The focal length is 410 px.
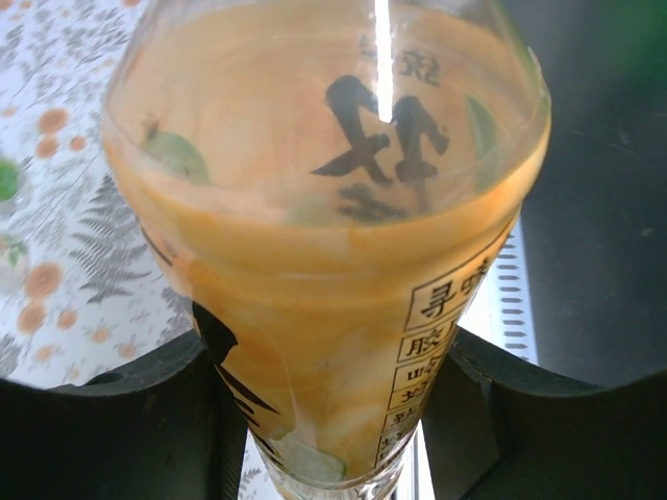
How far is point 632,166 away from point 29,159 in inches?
27.35

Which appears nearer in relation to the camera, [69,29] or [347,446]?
[347,446]

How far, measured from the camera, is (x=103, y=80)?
1.750 feet

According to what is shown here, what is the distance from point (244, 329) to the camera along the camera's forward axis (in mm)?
68

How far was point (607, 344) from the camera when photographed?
14.59 inches

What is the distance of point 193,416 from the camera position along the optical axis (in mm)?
81

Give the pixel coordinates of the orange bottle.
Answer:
[323, 208]

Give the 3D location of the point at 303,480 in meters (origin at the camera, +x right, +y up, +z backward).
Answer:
(-0.008, -0.069, -0.122)

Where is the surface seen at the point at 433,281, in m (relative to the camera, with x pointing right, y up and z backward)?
(0.016, -0.005, -0.064)

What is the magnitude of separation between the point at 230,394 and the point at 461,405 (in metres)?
0.057

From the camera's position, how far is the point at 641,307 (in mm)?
380

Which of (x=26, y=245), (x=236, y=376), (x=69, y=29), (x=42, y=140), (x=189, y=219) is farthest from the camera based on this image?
(x=69, y=29)

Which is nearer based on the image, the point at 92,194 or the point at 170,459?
the point at 170,459

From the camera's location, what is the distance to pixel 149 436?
64mm

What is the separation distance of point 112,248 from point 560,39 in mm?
590

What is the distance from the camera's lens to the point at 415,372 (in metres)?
0.082

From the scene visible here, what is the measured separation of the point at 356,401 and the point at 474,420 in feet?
0.075

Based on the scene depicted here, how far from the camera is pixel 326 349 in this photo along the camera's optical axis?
6.9cm
